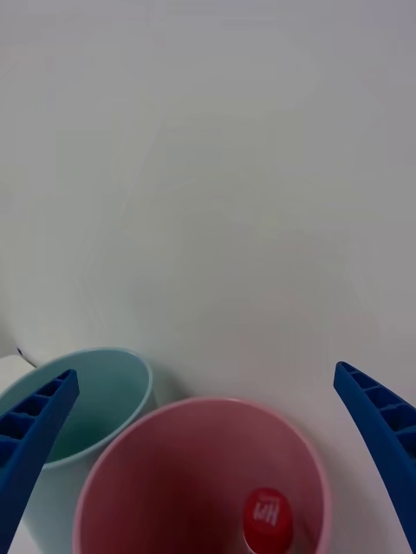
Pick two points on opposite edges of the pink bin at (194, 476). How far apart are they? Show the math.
True span ≈ 16.3 cm
Edges: (88, 476), (325, 476)
Span in pixels = 325 - 88 = 237 px
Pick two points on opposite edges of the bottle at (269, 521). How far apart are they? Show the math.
True span ≈ 3.0 cm
Edges: (243, 521), (292, 521)
Span in pixels = 292 - 243 = 49 px
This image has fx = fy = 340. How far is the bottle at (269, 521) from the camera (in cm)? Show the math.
Distance = focal length * true span / span in pixels = 340 * 3.0 / 49 = 20.8 cm
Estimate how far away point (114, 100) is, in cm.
28.5
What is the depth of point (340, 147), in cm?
18.3
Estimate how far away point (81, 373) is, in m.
0.405
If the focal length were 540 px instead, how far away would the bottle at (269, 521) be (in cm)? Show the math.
Distance = focal length * true span / span in pixels = 540 * 3.0 / 49 = 33.1 cm
